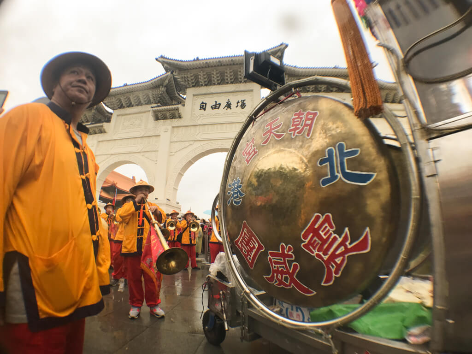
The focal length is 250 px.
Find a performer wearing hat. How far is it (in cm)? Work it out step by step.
Location: (136, 248)
Endpoints: (137, 182), (138, 316)
Apparent size = sqrt((138 - 137)**2 + (316 - 182)**2) = 134 px
Real size ~ 157.7 cm
Distance = focal length * real size / apparent size = 250 * 157.7 / 134 = 294.2 cm
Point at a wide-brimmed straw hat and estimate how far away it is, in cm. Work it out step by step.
Location: (74, 60)
Endpoints: (42, 68), (110, 79)
Apparent size = sqrt((110 - 42)**2 + (79 - 68)**2) = 69 px
Real size ~ 40.7 cm
Distance = focal length * real size / apparent size = 250 * 40.7 / 69 = 147.5 cm
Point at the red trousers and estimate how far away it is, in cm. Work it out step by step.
Location: (138, 283)
Endpoints: (129, 256), (149, 307)
Apparent size = sqrt((149 - 129)**2 + (307 - 256)**2) = 55 px
Real size ~ 61.4 cm
Distance = focal length * real size / apparent size = 250 * 61.4 / 55 = 279.1 cm
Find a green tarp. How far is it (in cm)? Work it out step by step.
Location: (379, 318)
Endpoints: (310, 316), (431, 320)
Apparent size = sqrt((431 - 310)**2 + (320 - 316)**2) = 121 px
Real size ~ 57.9 cm
Distance = focal length * real size / apparent size = 250 * 57.9 / 121 = 119.6 cm
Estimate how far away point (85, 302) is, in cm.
122.1
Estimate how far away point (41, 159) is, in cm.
123.5
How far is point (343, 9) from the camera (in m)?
1.222
